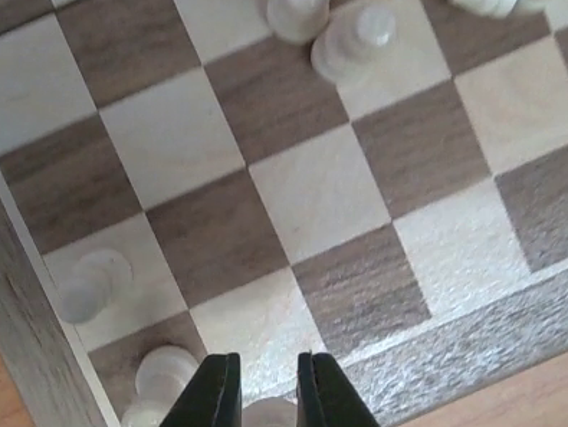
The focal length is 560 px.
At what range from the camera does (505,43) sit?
153 millimetres

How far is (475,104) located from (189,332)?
101mm

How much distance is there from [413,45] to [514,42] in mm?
28

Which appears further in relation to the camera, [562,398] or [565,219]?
[562,398]

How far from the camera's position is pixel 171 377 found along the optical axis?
0.147 metres

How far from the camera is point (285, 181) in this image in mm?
154

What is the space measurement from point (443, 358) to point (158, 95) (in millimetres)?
108

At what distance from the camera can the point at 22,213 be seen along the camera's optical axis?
15.0cm

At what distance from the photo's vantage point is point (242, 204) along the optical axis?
15.4 centimetres

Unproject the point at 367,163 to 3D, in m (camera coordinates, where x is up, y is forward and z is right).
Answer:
(0.014, 0.154, 0.023)

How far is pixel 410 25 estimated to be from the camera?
0.151 m

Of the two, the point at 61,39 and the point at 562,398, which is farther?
the point at 562,398

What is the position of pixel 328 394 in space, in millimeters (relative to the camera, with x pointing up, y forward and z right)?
(-24, 76, 6)

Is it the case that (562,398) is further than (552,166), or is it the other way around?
(562,398)

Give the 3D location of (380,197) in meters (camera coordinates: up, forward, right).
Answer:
(0.004, 0.156, 0.026)

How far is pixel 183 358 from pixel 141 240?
0.034 meters

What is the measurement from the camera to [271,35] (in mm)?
149

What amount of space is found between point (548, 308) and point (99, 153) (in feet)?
0.434

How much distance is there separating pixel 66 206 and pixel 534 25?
0.449ft

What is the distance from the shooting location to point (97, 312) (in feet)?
0.428

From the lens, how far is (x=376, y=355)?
0.526ft
